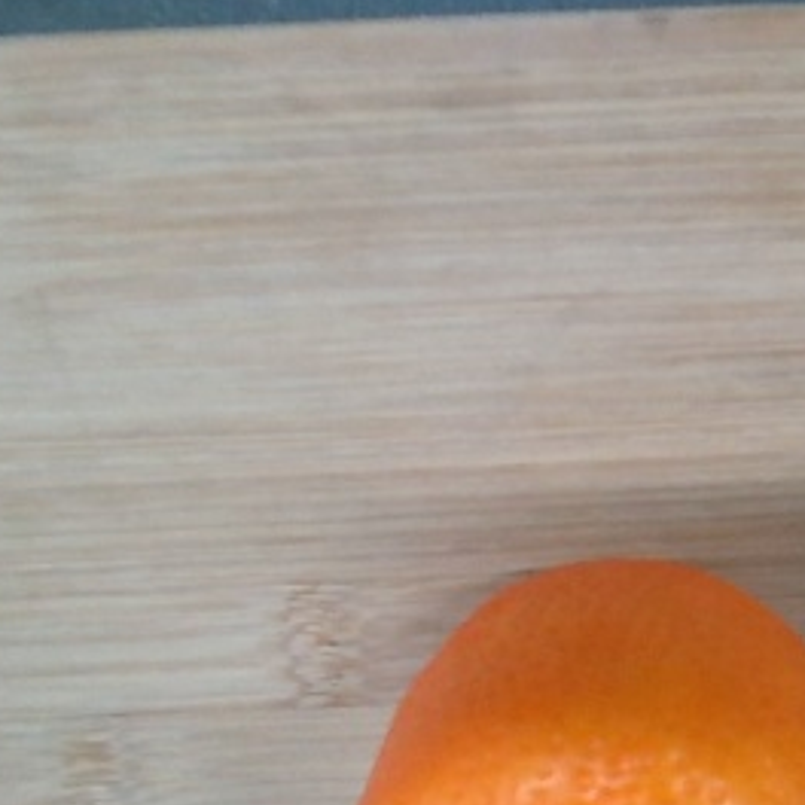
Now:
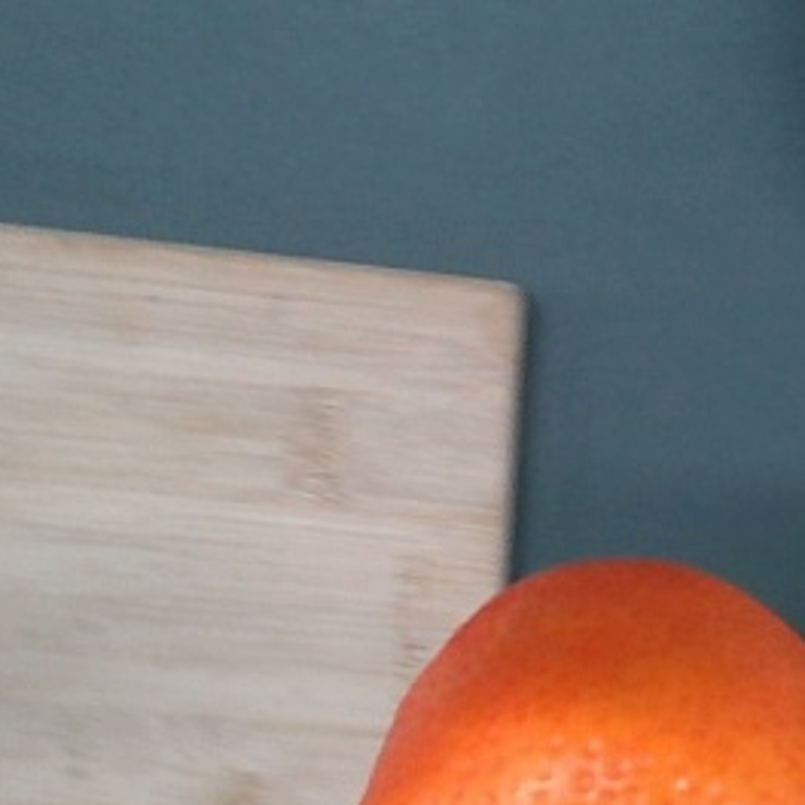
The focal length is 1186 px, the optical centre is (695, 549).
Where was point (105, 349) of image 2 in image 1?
[736, 255]
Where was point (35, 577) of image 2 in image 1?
hidden
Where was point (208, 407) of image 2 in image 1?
out of view
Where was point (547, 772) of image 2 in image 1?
moved
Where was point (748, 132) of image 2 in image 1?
out of view
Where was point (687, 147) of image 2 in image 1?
out of view
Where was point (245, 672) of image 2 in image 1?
out of view
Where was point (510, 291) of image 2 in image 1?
out of view
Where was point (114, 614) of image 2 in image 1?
out of view
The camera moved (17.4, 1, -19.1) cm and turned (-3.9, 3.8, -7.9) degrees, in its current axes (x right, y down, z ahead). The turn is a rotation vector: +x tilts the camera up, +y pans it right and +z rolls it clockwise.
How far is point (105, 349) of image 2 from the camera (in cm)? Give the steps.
Same point in image 1: (736, 255)
Lens distortion: small
With the camera's turn undone = (736, 255) rotated by (3.9, -3.8, 7.9) degrees = (704, 172)
Parallax in x = 704 - 105 = 599 px
Pixels from centre = 704 - 695 = 9 px
Depth = (focal length × move right - pixels from centre × move ahead) / parallax = (1186 × 17.4 - 9 × (-19.1)) / 599 = (20636.4 - (-171.9)) / 599 = 20808.3 / 599 = 34.7 cm
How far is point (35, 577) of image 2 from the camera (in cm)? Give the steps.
Same point in image 1: hidden, so can't triangulate
Depth by eye ≈ 36.6 cm
